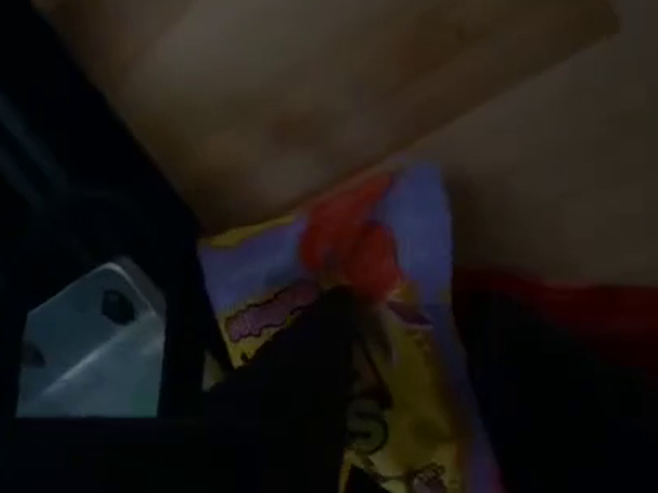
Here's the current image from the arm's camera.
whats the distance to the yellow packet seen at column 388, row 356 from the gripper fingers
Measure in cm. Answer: 1.4 centimeters.
